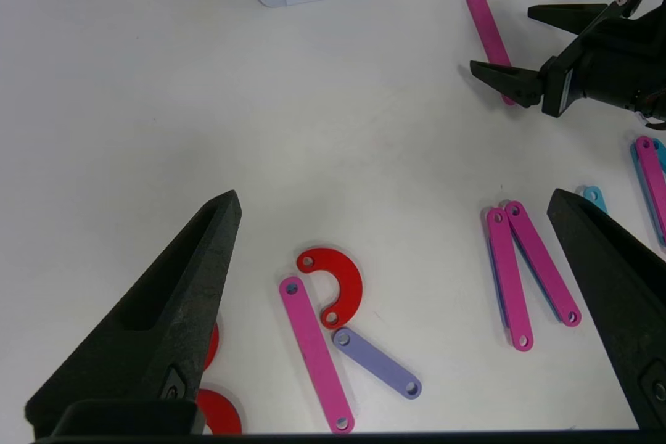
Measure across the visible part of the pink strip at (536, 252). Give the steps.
Real size ≈ 13.0 cm
Edges: (509, 202), (575, 325)
Apparent size = √((575 - 509)² + (325 - 202)²) = 140 px
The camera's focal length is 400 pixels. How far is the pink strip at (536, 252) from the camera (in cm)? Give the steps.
Distance from the camera = focal length × real size / apparent size = 400 × 13.0 / 140 = 37.1 cm
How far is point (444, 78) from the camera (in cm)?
39.8
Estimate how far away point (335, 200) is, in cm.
35.2
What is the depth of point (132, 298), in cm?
8.3
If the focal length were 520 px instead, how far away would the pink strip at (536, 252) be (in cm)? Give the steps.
Distance from the camera = focal length × real size / apparent size = 520 × 13.0 / 140 = 48.3 cm
